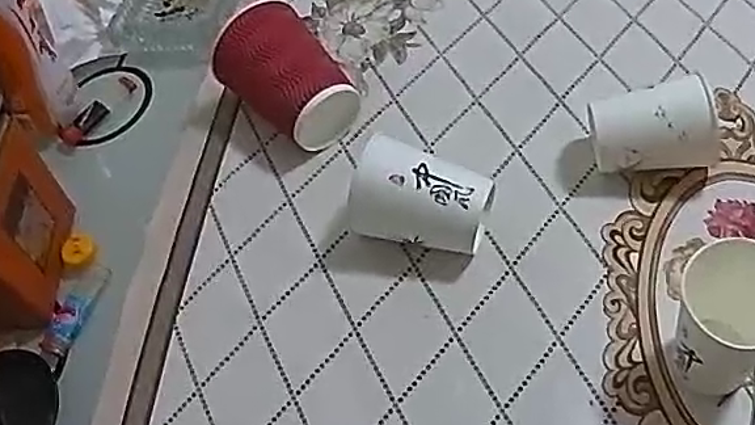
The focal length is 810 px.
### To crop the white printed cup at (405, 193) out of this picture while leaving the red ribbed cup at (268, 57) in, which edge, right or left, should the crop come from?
right

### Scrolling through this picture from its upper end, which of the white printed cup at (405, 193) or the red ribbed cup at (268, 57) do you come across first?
the red ribbed cup

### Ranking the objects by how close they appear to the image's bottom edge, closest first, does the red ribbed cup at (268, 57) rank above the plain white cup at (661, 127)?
no

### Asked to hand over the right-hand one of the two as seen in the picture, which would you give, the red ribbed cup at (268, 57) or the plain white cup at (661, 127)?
the plain white cup

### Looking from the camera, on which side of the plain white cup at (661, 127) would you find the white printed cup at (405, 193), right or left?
left

